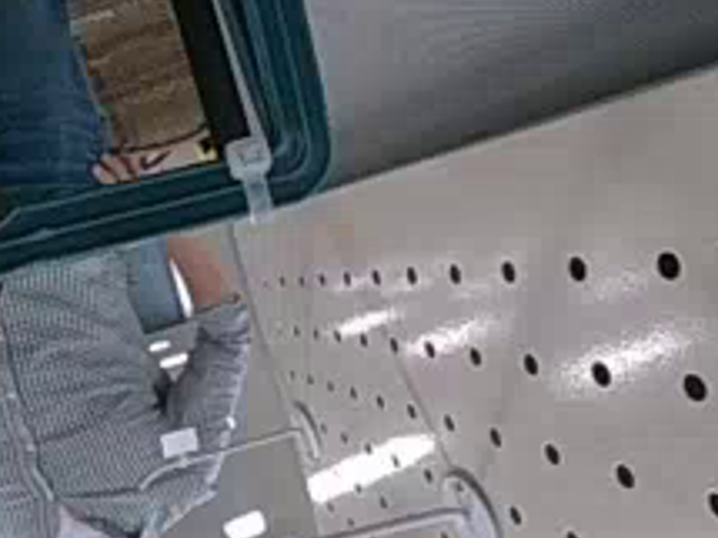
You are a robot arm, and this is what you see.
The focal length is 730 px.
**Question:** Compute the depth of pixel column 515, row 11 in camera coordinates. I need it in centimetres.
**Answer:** 23.0cm

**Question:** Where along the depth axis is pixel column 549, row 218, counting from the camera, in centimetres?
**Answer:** 19.7cm

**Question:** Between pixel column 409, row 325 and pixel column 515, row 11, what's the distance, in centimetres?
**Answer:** 12.0cm

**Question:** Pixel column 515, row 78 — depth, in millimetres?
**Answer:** 239mm

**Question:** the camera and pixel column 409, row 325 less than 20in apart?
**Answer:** Yep

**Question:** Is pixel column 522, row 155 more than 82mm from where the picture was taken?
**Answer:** Yep

